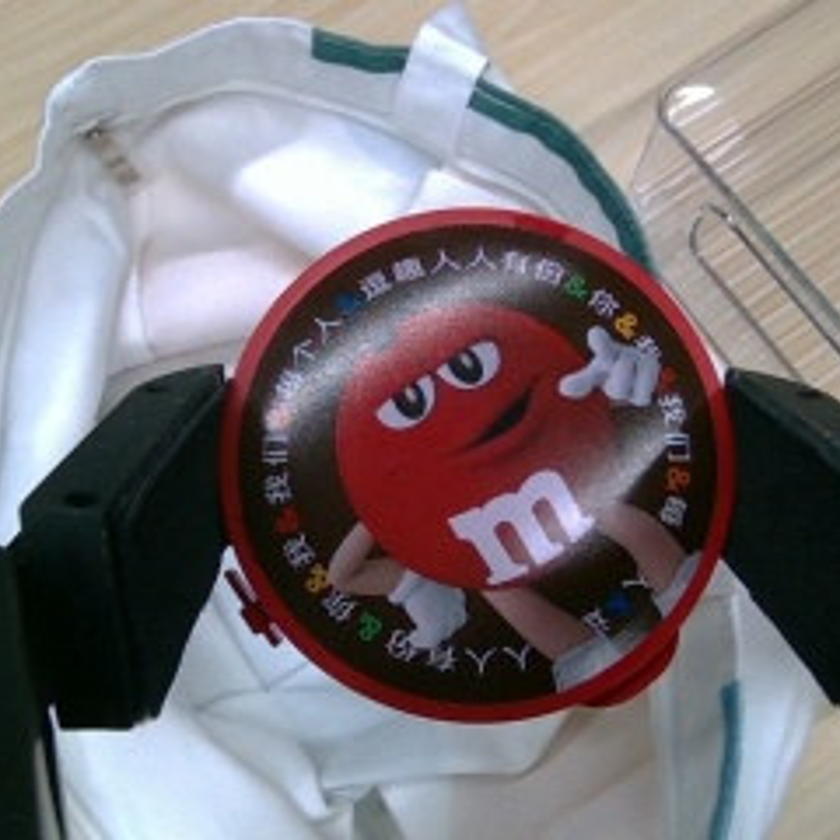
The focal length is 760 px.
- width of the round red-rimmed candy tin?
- approx. 5.8 centimeters
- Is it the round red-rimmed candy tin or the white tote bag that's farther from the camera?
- the white tote bag
